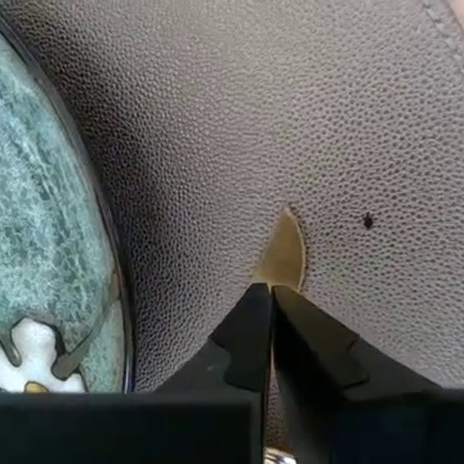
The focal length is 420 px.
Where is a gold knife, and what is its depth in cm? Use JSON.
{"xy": [282, 253], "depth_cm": 12.1}
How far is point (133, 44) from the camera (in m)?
0.122
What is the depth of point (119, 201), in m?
0.136
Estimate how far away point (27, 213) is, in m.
0.140
